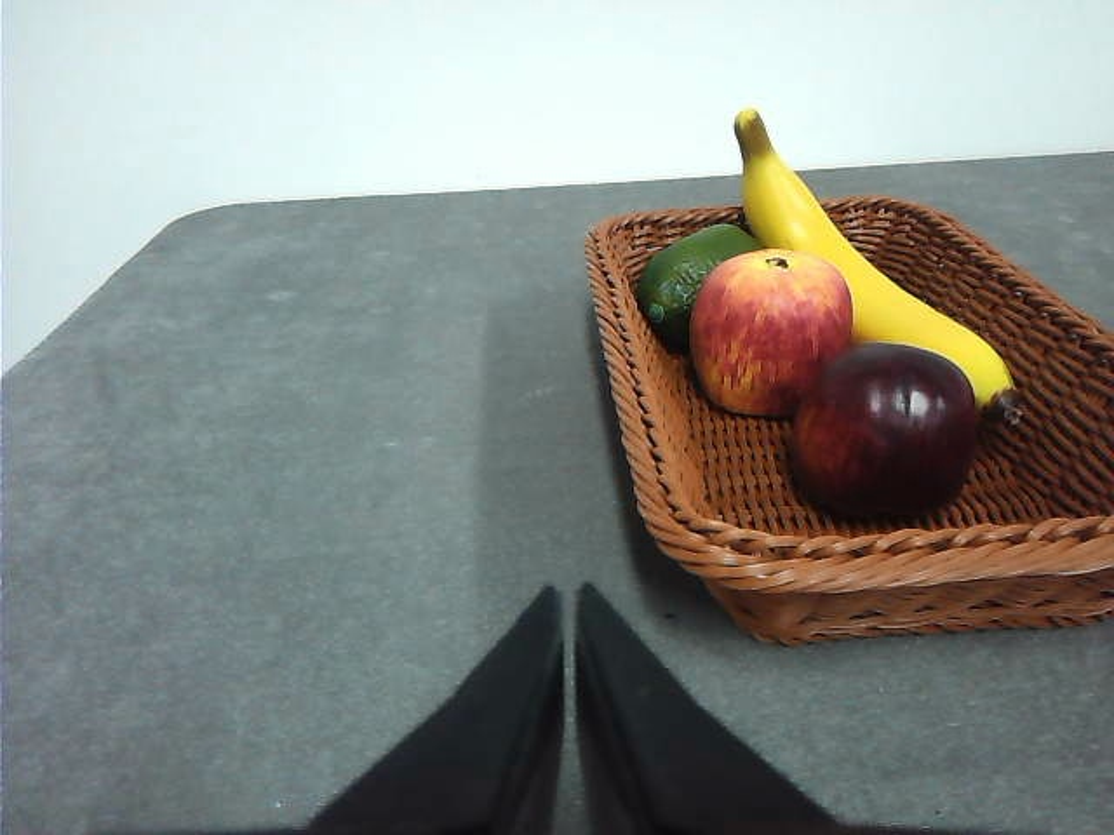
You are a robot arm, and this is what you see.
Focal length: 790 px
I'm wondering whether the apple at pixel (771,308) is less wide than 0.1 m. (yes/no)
Yes.
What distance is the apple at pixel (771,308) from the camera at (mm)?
About 322 mm.
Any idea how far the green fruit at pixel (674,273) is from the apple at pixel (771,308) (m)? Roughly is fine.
About 0.08 m.
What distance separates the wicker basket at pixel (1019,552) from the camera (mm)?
About 209 mm.
